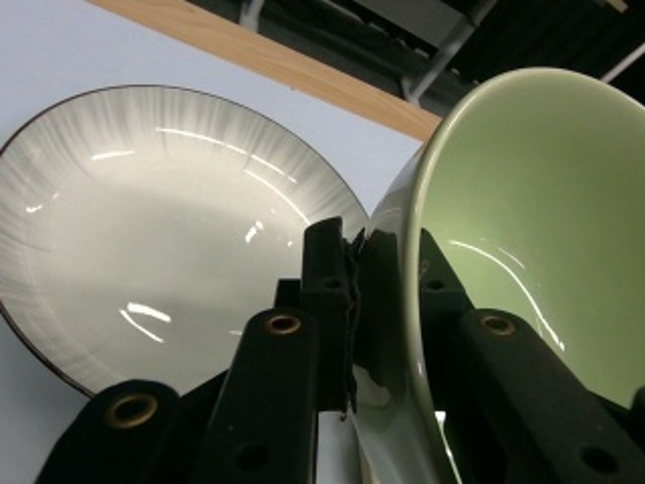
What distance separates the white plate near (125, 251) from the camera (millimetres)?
199
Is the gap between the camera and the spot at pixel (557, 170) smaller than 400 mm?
yes
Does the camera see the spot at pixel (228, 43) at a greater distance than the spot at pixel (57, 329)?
yes
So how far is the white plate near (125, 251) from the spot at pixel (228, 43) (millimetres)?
250
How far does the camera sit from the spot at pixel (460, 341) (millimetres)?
70
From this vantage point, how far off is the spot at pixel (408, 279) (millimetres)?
77
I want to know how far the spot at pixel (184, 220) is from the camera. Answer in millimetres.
223
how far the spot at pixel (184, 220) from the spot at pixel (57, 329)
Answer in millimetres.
81
